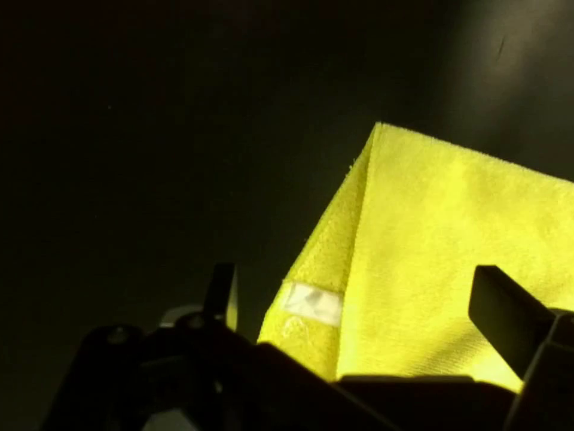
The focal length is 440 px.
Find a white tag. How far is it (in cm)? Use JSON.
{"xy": [314, 303], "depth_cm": 26.9}
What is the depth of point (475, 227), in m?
0.25
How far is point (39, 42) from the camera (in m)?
0.34
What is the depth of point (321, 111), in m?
0.28
